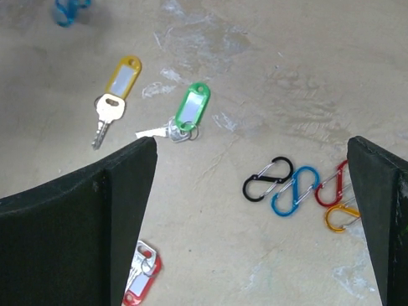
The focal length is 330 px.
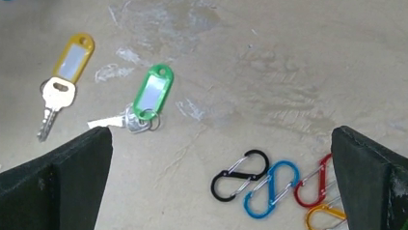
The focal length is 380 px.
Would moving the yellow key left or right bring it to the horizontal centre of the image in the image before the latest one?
right
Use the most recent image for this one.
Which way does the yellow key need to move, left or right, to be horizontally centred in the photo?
right
